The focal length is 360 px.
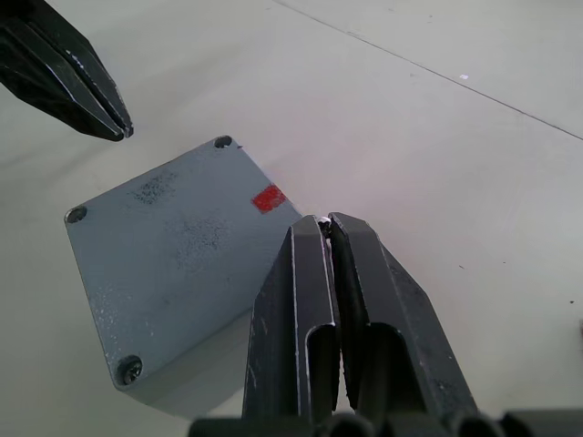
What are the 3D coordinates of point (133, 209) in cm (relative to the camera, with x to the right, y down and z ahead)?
(-5.6, -0.2, 12.6)

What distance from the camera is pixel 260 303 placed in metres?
0.067

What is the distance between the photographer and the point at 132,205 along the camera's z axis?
0.127m

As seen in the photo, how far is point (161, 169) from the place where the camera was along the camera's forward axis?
137 mm

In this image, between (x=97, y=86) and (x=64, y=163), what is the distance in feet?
0.404

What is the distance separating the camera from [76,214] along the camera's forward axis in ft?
0.418

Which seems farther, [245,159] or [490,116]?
[490,116]

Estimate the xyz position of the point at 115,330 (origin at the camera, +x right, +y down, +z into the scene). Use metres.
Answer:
(-0.049, 0.032, 0.099)

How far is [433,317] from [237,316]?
54 mm

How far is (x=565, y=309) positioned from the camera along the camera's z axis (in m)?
0.142

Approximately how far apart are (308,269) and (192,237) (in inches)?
2.35

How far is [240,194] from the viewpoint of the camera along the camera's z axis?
129 mm

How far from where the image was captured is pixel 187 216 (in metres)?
0.123

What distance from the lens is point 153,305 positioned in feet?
0.336

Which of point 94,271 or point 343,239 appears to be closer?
point 343,239

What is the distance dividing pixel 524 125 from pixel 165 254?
0.211m

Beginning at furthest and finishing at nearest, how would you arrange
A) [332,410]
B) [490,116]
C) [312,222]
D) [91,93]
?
[490,116]
[91,93]
[312,222]
[332,410]

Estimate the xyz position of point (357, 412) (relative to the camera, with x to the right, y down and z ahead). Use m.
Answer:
(0.012, 0.036, 0.066)

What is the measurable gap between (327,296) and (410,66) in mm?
240

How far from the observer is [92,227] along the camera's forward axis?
12.3 centimetres

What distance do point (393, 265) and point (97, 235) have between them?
99 mm

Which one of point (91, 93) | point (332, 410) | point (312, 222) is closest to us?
point (332, 410)

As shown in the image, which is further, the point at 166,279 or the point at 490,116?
the point at 490,116
